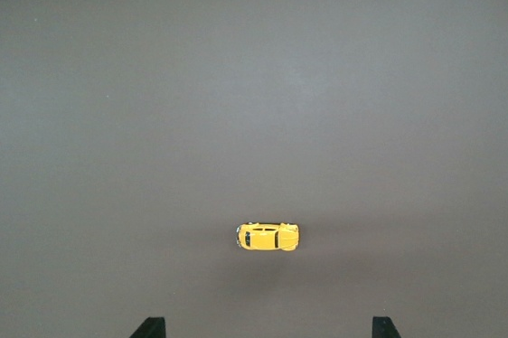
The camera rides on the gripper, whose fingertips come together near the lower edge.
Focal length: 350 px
Need the left-right offset of the yellow beetle car wrt the fingertips. -> 3.8 cm left
Range to the yellow beetle car? -> Around 59.8 cm
